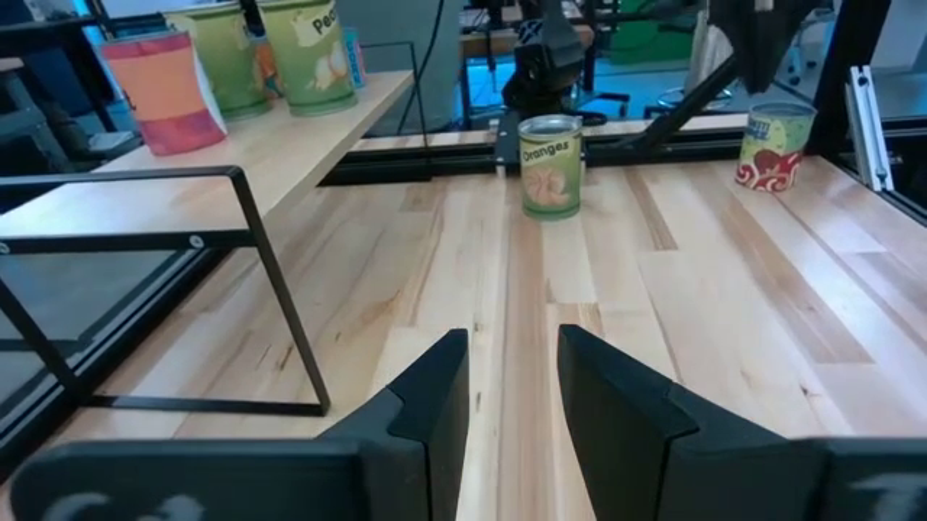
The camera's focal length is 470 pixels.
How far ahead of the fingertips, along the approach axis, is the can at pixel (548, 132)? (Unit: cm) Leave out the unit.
41.0

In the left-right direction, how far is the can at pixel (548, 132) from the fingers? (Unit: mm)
right by 72

